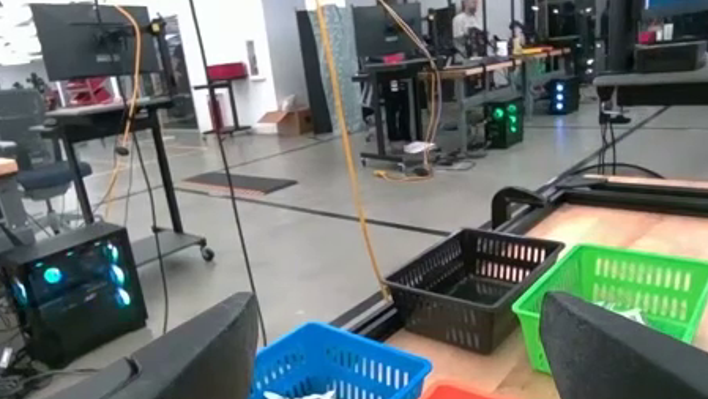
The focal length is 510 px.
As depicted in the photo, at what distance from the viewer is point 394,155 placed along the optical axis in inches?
151.25

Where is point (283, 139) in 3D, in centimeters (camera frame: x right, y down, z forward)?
(-72.2, -60.6, 522.0)

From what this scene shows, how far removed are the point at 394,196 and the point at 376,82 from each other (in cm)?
102.7

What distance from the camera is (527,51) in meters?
4.290

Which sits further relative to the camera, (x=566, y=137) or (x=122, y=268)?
(x=566, y=137)

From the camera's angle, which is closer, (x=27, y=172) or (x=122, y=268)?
(x=122, y=268)

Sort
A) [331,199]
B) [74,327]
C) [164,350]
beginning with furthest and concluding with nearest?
[331,199] → [74,327] → [164,350]

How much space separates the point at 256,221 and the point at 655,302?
2.842m

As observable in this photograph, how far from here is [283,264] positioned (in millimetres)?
2463

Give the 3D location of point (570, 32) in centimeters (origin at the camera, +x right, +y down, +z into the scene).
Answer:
(194.5, -150.3, 465.4)

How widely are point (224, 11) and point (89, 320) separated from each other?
401.9 centimetres

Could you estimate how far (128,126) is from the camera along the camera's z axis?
2.371m

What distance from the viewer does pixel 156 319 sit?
6.765 feet

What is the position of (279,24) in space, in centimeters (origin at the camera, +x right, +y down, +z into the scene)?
(-73.5, -173.0, 511.3)

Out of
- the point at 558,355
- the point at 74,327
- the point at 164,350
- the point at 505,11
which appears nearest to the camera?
the point at 164,350

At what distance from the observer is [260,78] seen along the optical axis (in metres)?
5.165

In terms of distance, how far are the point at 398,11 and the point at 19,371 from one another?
10.864 ft

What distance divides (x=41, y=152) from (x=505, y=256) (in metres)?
2.723

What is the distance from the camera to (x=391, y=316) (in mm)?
447

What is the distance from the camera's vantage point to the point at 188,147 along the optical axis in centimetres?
530.1

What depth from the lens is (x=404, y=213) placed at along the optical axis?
2.941 m

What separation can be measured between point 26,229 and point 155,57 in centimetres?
92.2

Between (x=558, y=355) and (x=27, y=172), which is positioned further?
(x=27, y=172)
